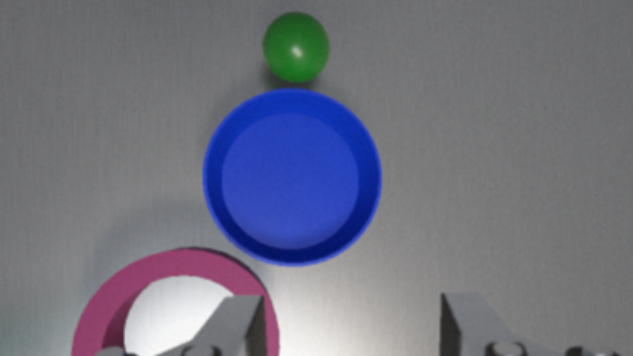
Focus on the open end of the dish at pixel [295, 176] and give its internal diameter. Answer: ~103mm
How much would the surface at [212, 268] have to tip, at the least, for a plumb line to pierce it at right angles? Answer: ~0 deg
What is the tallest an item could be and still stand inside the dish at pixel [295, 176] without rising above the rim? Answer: ~24mm
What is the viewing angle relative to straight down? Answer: ~10 deg
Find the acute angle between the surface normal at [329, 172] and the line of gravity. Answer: ~0 deg
